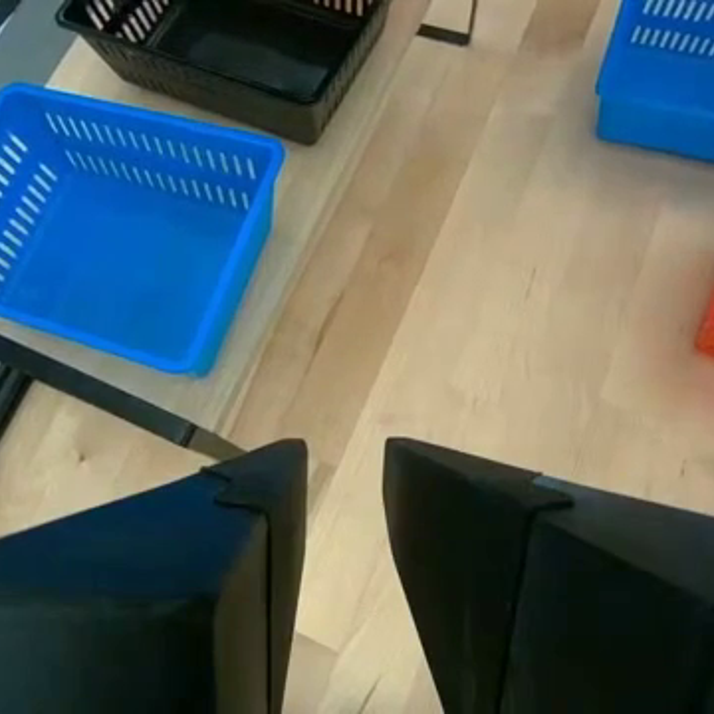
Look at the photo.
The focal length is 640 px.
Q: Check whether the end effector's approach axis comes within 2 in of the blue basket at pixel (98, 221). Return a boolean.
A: False
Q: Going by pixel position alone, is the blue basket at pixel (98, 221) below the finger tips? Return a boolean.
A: False
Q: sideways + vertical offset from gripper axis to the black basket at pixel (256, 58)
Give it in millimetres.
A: 30 left; 97 up
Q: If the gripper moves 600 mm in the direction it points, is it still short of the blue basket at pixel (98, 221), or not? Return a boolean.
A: False
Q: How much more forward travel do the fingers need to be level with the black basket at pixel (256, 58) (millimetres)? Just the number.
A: 330
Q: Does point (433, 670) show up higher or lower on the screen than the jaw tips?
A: Lower
